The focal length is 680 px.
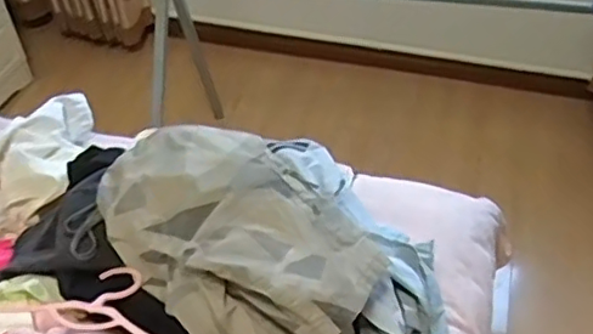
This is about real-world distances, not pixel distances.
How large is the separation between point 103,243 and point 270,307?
28.1 centimetres

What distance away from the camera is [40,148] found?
4.368 feet

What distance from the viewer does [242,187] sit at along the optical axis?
939 mm

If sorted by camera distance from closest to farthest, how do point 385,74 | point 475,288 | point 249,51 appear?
point 475,288
point 385,74
point 249,51

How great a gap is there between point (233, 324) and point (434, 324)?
429 millimetres

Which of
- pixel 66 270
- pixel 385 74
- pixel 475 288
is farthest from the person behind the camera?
pixel 385 74

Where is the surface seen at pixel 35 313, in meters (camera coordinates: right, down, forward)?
(-0.349, 0.199, 0.947)

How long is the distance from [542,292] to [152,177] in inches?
50.09

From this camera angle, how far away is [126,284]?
95.2cm

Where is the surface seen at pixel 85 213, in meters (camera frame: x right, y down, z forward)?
(-0.315, 0.070, 1.058)

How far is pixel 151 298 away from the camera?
3.078 feet

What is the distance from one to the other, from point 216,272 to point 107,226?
22.1cm

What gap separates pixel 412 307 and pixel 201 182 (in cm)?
43.1

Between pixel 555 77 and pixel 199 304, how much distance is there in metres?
1.864

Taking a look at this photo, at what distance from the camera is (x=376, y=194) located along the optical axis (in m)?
1.396

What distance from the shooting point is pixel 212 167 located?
962mm

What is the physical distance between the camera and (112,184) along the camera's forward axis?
1.031 m

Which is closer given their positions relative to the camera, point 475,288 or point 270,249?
point 270,249

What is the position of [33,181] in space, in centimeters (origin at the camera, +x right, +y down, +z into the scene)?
(-47.0, 2.7, 127.3)

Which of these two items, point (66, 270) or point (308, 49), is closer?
point (66, 270)

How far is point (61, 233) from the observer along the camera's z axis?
103.9 centimetres

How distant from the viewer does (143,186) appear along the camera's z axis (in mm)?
990

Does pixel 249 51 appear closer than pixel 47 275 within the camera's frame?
No
